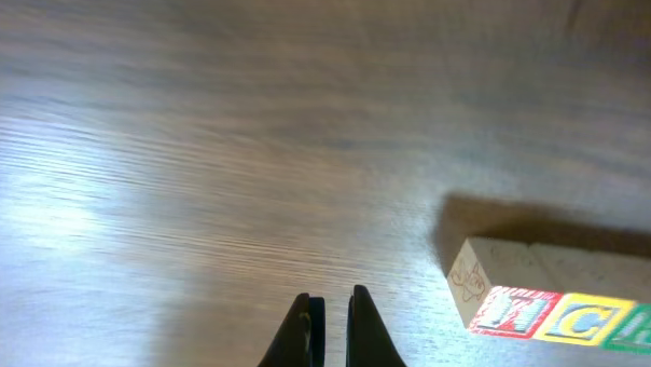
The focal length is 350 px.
How far away from the viewer does pixel (549,358) sit? -> approx. 0.207 m
If you measured straight from pixel (516,323) to pixel (448,83) with a ruler, what would you get? -> approx. 0.103 m
From pixel (443,161), how far is pixel (220,350)? -> approx. 0.168 m
Quick one: depth of pixel (516,323)? -> approx. 0.145 m
What's the front-to-back distance from pixel (120,102) to pixel (220,350), relative to the camera? -> approx. 0.078 m
